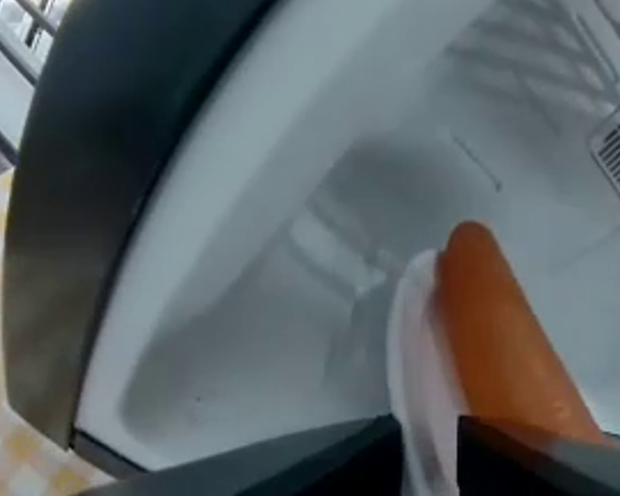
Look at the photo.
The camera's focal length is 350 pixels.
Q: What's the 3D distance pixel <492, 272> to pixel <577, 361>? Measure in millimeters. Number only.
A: 256
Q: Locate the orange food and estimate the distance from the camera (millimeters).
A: <508, 329>, 112 millimeters
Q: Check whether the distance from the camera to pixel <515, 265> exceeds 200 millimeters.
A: yes
